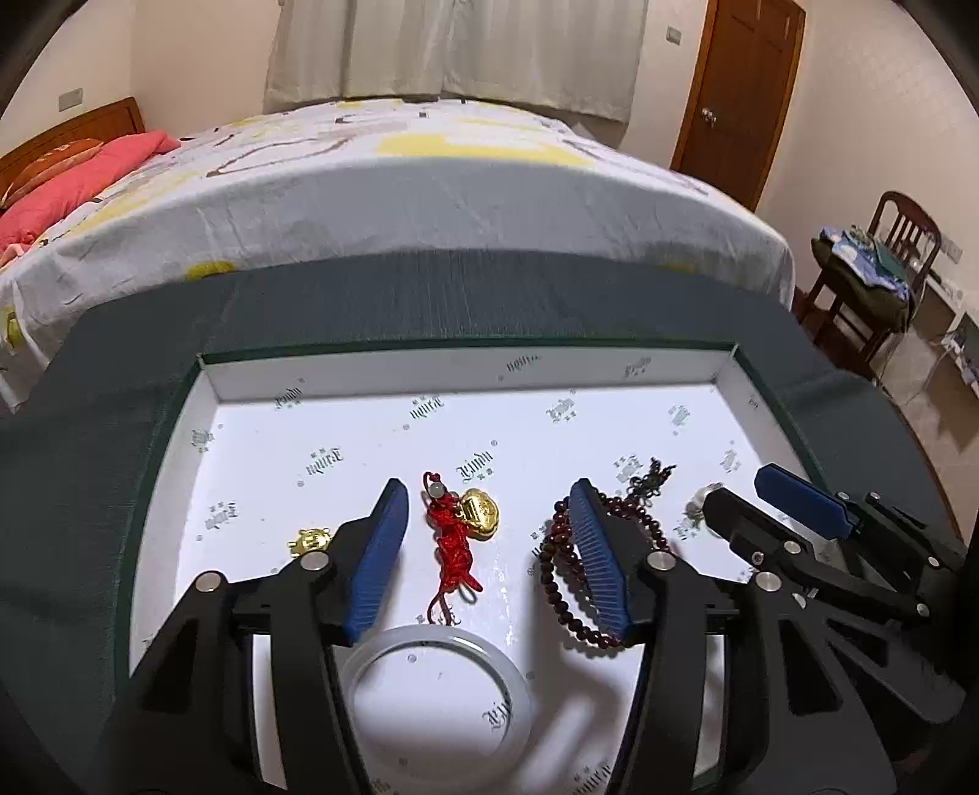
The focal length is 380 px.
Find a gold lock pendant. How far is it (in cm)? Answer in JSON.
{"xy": [480, 514], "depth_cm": 15.1}
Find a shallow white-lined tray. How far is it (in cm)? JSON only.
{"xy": [464, 367], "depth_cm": 19.4}
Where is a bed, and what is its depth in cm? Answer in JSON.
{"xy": [429, 183], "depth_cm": 33.4}
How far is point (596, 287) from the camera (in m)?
0.338
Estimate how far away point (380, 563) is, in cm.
8.8
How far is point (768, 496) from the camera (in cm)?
14.2
